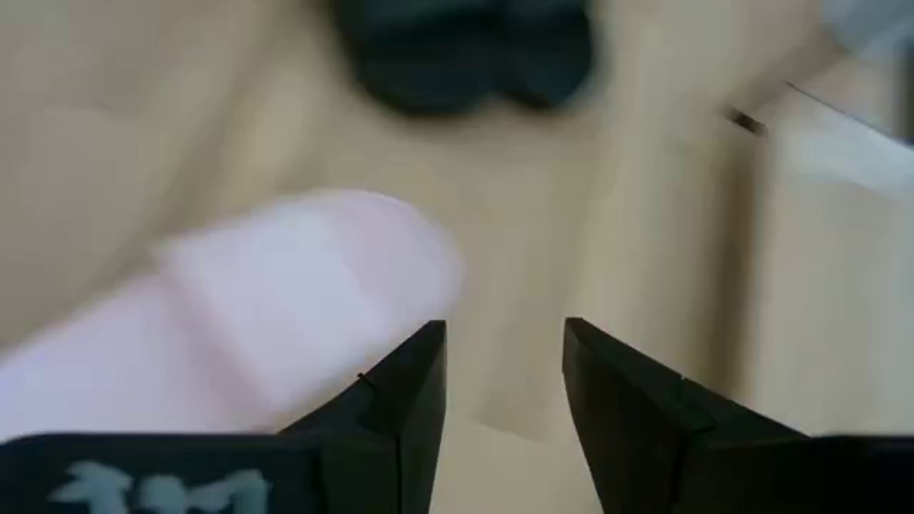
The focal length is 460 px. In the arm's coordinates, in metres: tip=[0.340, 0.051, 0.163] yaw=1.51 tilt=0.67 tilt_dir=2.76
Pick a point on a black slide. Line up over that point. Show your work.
Black slide: at (417, 42)
Where the gripper would land: (405, 368)
Offset right in the picture ≈ -0.003 m
Offset up in the picture ≈ 0.205 m
Picture right, in the arm's axes = (cos(yaw), sin(yaw)) = (cos(1.51), sin(1.51)) = (0.061, 0.998)
Picture up, in the arm's axes = (-sin(yaw), cos(yaw)) = (-0.998, 0.061)
Move = offset right × picture right + offset up × picture up = -0.003 × (0.061, 0.998) + 0.205 × (-0.998, 0.061) = (-0.205, 0.010) m
Target = tip + move = (0.340, 0.051) + (-0.205, 0.010) = (0.135, 0.061) m
Length of the move = √((-0.205)² + 0.010²) = 0.205 m
Lined up before the move (within 0.02 m)? 0.205 ≥ 0.02, so no
